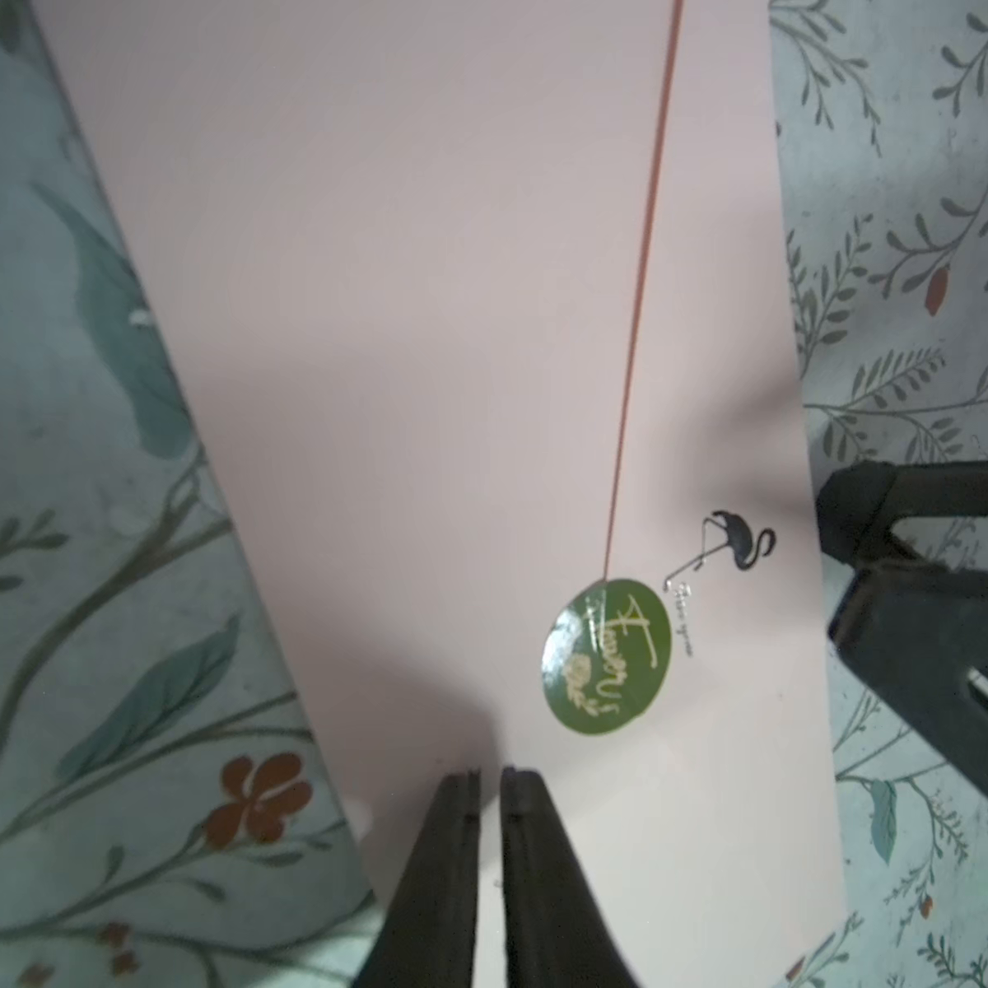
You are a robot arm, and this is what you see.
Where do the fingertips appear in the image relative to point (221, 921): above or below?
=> above
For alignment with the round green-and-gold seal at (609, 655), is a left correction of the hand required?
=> nope
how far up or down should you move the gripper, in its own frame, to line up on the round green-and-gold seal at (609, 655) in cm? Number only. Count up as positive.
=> 2
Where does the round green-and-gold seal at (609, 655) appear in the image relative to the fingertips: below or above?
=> above
